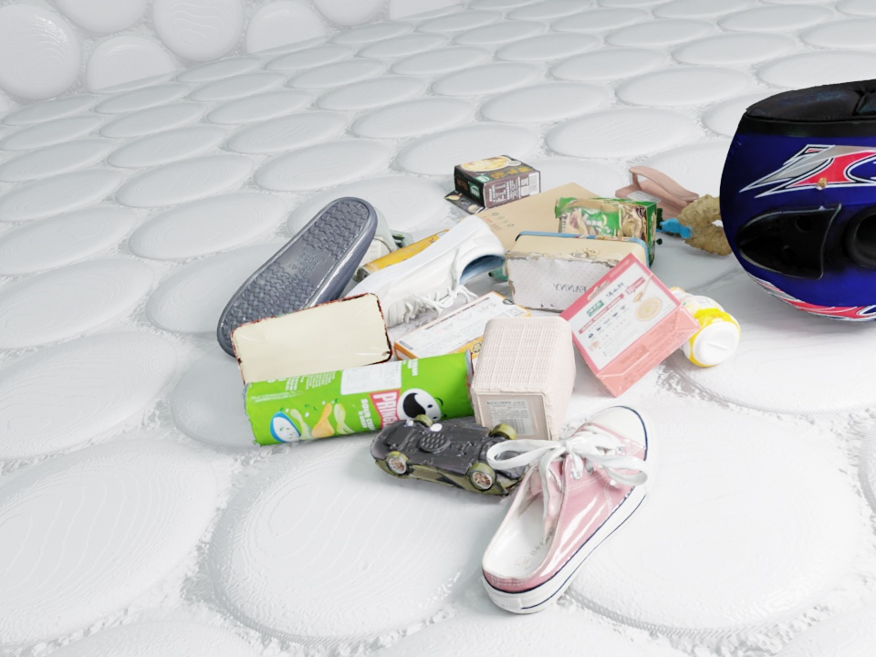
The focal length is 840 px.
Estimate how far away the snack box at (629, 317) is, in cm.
89.6
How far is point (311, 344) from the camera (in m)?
0.898
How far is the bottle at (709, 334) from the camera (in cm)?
90.5
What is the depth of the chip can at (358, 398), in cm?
86.6
